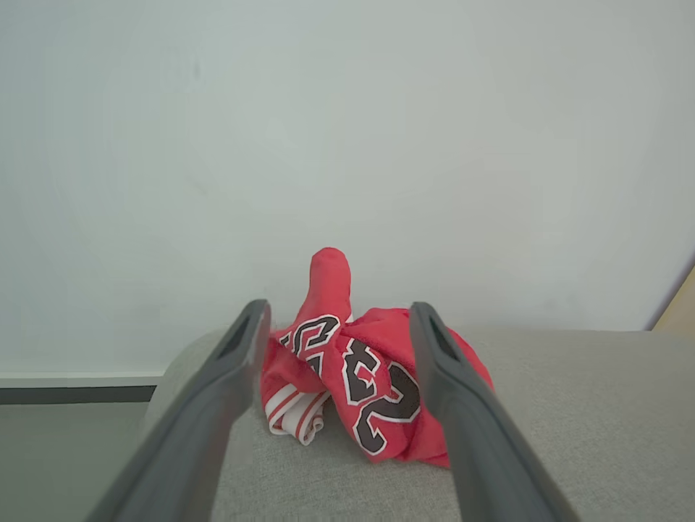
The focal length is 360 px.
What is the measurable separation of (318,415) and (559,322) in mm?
921

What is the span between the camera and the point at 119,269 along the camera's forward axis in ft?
1.83

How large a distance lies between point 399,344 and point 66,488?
589mm

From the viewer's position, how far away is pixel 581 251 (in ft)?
2.79

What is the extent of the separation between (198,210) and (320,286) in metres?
0.38

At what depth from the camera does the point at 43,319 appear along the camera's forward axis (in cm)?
55.2

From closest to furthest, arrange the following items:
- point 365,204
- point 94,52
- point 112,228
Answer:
point 94,52, point 112,228, point 365,204

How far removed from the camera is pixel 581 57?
24.93 inches

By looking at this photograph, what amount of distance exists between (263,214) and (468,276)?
1.518 ft

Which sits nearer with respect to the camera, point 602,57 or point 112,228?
point 112,228

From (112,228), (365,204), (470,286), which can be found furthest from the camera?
(470,286)

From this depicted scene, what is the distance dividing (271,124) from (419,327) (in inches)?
20.41

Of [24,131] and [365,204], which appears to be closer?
[24,131]

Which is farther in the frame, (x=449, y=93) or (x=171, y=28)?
(x=449, y=93)

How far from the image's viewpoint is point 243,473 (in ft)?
0.79

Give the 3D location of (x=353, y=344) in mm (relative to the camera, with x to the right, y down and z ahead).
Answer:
(4, 60, 249)

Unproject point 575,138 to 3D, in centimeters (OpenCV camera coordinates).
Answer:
(44.5, -23.9, 70.1)

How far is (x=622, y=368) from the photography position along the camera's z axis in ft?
1.45

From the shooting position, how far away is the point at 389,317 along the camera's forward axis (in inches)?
11.88

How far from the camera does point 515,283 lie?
831 mm

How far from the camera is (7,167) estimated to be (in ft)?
1.52

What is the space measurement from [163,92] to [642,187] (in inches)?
39.00

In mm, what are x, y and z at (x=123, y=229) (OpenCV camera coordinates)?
(-345, -49, 539)
